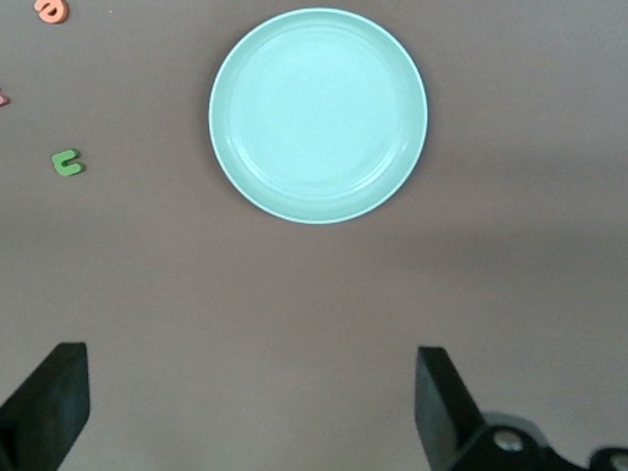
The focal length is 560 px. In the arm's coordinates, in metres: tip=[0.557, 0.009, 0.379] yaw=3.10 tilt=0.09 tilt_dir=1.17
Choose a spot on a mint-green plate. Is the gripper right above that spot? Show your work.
Mint-green plate: pixel (316, 98)
Going straight down, the gripper lands at: (291, 138)
Offset right in the picture ≈ 0.024 m
Offset up in the picture ≈ 0.038 m
Picture right, in the arm's axes = (cos(yaw), sin(yaw)) = (cos(3.10), sin(3.10)) = (-0.999, 0.042)
Picture up, in the arm's axes = (-sin(yaw), cos(yaw)) = (-0.042, -0.999)
Move = offset right × picture right + offset up × picture up = 0.024 × (-0.999, 0.042) + 0.038 × (-0.042, -0.999) = (-0.026, -0.037) m
New position = tip + move = (0.557, 0.009) + (-0.026, -0.037) = (0.531, -0.028) m
Distance to move = √((-0.026)² + (-0.037)²) = 0.045 m
Lined up (within 0.02 m)? 0.045 ≥ 0.02, so no
